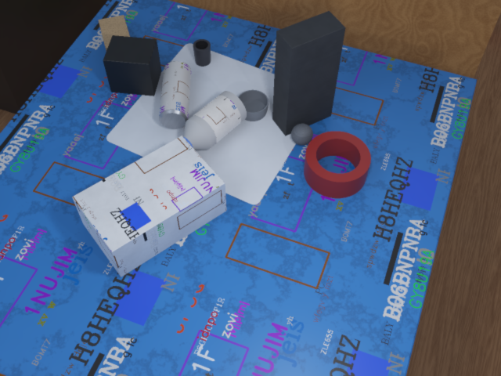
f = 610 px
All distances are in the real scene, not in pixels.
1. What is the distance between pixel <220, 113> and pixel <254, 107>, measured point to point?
approximately 11 centimetres
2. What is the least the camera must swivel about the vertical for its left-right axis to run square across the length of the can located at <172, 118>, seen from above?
approximately 0°
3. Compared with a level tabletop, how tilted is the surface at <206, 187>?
approximately 0°
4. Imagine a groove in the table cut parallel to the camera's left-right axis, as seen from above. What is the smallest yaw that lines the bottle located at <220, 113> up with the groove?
approximately 48°
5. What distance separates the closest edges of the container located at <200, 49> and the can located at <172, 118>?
approximately 4 centimetres
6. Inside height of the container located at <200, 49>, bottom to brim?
approximately 4 centimetres
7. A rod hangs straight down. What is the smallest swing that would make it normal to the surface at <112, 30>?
approximately 0°
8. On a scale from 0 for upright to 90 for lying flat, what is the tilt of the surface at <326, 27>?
approximately 90°
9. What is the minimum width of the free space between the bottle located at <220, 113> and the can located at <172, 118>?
approximately 1 centimetre
